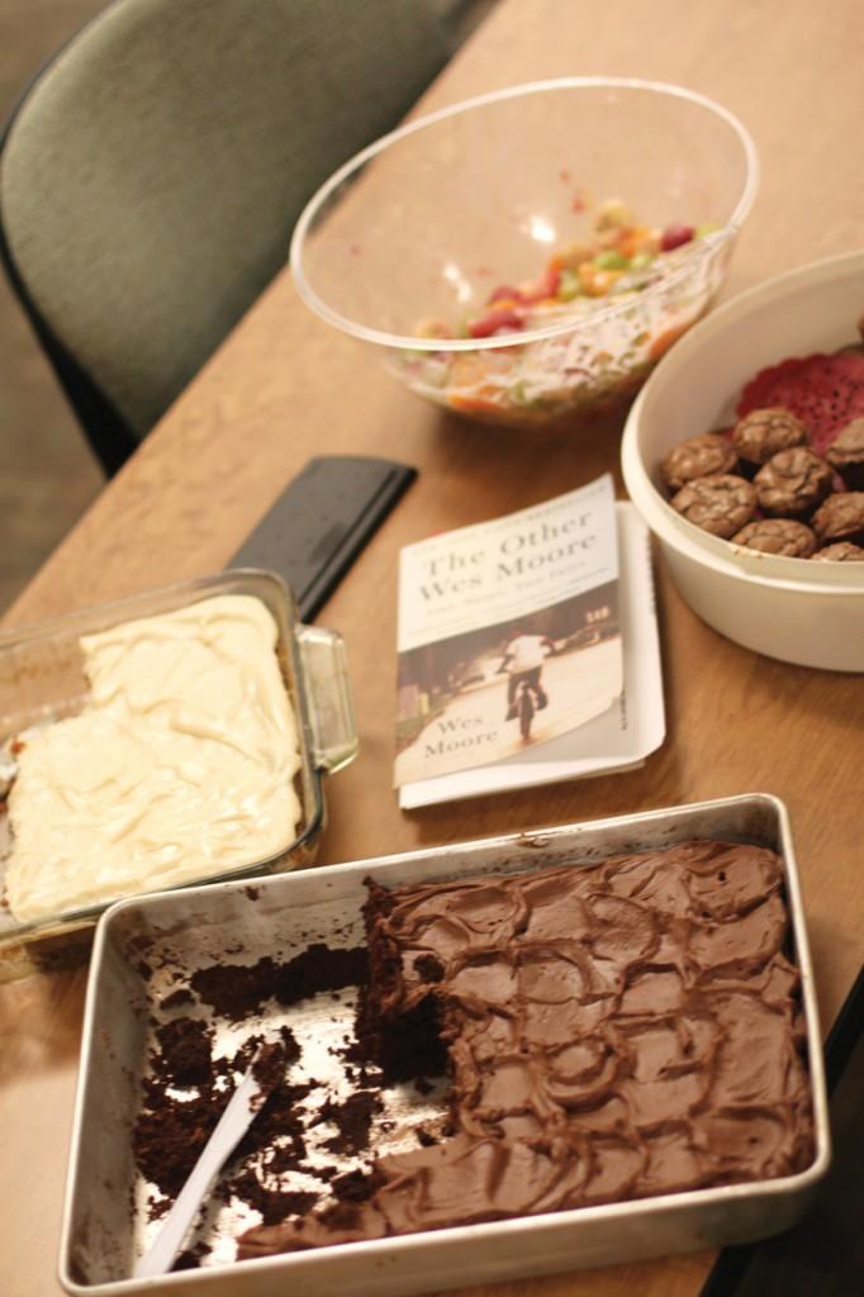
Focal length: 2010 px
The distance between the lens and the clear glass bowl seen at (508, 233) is 49.8 inches.
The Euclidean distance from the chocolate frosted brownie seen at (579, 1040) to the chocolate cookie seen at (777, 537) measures 10.7 inches.
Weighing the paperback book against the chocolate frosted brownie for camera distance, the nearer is the chocolate frosted brownie.
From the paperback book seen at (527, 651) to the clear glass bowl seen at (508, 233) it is 13.7 inches.
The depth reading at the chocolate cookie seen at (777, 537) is 38.1 inches.
